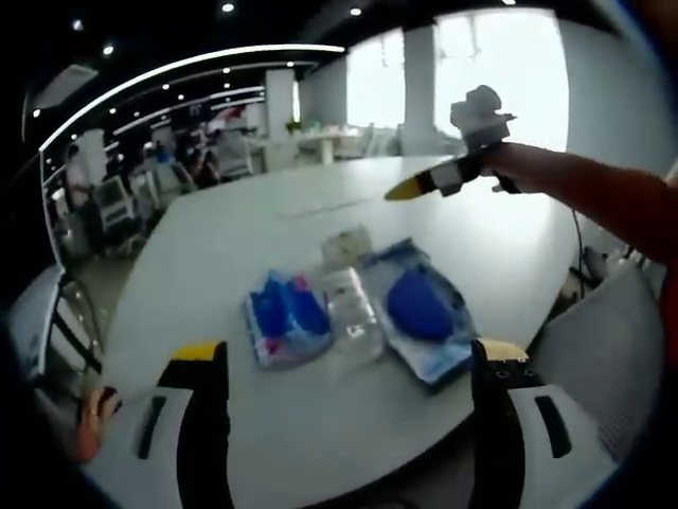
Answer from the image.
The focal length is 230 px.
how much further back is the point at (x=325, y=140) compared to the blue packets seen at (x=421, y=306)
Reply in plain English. From the camera, the point at (x=325, y=140) is more distant than the blue packets seen at (x=421, y=306) by 3.22 m.
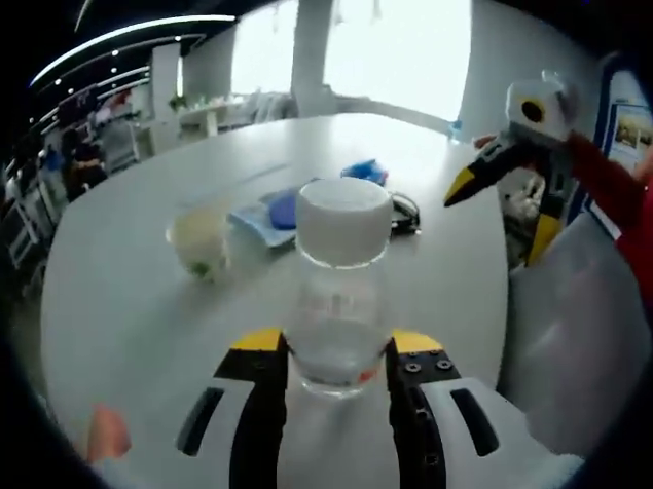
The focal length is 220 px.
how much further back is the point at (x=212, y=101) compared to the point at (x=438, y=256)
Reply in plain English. From the camera, the point at (x=212, y=101) is more distant than the point at (x=438, y=256) by 2.14 m.
